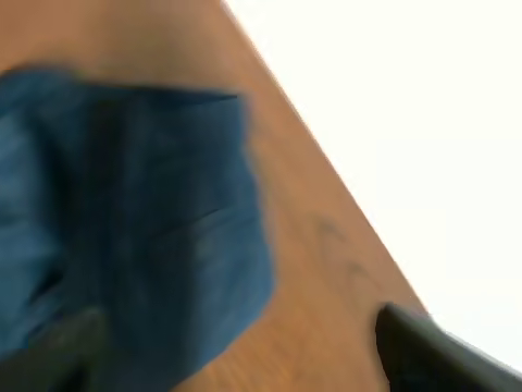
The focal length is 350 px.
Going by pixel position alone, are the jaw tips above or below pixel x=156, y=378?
above
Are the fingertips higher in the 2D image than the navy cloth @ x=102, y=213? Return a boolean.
false
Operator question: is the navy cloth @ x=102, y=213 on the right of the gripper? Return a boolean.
false
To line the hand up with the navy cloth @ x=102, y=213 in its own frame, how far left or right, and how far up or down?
left by 10.1 centimetres, down by 5.5 centimetres
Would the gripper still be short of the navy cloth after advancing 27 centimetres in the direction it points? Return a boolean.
false
